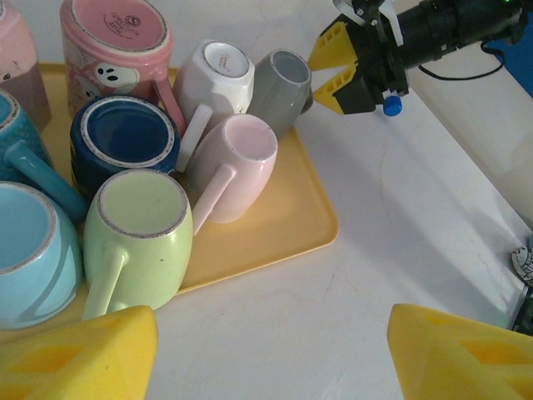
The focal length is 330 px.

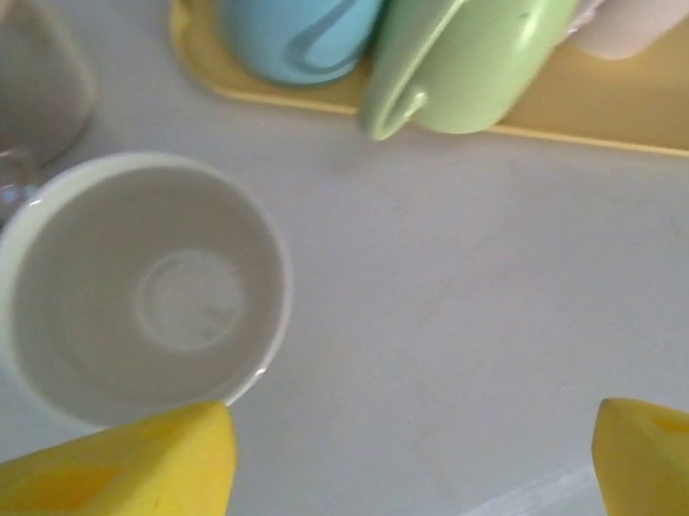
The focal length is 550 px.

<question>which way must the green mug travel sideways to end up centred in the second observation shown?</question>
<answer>left</answer>
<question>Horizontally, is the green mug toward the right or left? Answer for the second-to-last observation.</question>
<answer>left</answer>
